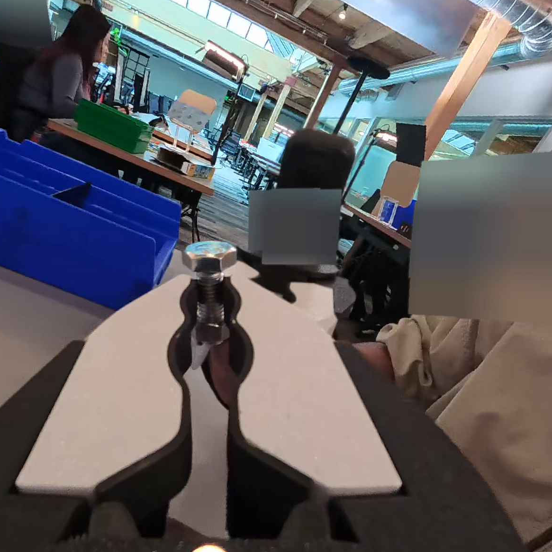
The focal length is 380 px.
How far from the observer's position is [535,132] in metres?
4.86

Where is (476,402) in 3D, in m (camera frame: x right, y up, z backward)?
(0.179, -0.120, -0.378)

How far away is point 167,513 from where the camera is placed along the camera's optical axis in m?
0.23

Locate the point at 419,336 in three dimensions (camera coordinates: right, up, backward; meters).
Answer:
(0.165, -0.077, -0.491)

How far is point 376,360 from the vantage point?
1.562 feet

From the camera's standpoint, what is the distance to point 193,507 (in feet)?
0.80

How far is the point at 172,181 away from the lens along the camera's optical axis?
176.3 cm

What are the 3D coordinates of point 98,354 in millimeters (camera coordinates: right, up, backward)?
(-42, -19, -83)

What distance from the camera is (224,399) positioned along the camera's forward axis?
0.895 feet

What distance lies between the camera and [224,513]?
0.823 feet

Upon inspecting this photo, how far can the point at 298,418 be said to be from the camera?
75mm

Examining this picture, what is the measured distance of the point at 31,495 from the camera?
5.3cm
